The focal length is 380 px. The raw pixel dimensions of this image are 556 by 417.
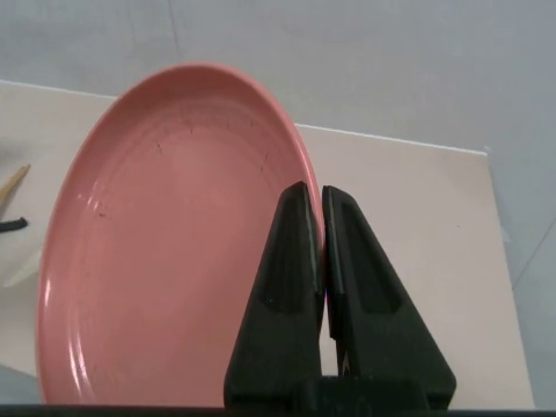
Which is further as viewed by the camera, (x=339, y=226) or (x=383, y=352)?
(x=339, y=226)

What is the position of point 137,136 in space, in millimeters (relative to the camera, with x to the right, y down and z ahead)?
(-69, -36, 188)

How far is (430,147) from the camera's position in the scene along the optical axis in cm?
72.3

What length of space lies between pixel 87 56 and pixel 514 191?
93.5 centimetres

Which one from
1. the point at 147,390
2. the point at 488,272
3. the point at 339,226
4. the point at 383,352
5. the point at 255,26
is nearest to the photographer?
the point at 383,352

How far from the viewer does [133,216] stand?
190mm

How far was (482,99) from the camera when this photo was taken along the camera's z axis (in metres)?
0.63

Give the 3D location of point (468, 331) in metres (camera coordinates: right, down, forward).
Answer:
(0.224, 0.145, 0.437)

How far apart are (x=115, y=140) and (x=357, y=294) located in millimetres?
155

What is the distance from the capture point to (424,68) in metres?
0.63

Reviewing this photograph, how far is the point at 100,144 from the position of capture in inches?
7.52

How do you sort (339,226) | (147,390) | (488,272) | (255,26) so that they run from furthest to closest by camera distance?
(255,26) > (488,272) > (147,390) > (339,226)

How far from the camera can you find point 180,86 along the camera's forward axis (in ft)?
0.54

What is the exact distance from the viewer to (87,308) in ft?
0.63

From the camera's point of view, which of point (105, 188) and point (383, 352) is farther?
point (105, 188)

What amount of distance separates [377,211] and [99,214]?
0.47m

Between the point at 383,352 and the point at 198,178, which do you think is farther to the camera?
the point at 198,178

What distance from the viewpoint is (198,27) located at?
70.4 centimetres

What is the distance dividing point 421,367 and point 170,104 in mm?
151

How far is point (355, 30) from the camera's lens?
2.035ft

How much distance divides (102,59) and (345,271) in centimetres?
90.1

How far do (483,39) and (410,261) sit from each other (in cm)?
36.3

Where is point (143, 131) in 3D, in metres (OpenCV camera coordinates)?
(-0.066, -0.038, 0.186)
